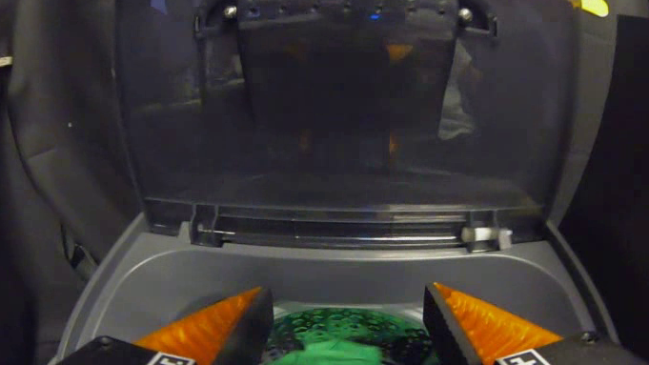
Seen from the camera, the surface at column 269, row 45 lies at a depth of seventeen centimetres.
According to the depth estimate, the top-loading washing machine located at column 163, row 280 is twenty-two centimetres from the camera.
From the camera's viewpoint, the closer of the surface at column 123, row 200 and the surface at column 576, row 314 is the surface at column 576, row 314.
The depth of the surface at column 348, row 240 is twenty-four centimetres.
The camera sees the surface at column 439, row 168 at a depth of twenty-two centimetres.
